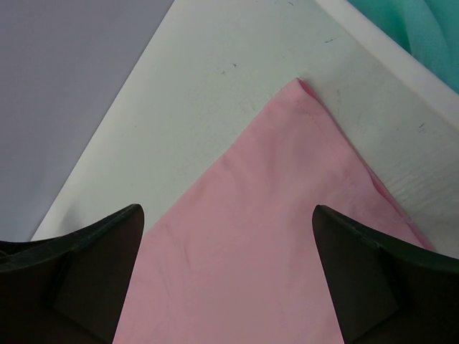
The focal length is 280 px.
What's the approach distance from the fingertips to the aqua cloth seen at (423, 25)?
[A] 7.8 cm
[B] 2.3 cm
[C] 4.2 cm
A
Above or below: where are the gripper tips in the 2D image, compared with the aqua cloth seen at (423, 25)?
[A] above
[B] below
B
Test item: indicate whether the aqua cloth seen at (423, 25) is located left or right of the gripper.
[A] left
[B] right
B
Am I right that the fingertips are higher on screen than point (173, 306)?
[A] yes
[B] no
A
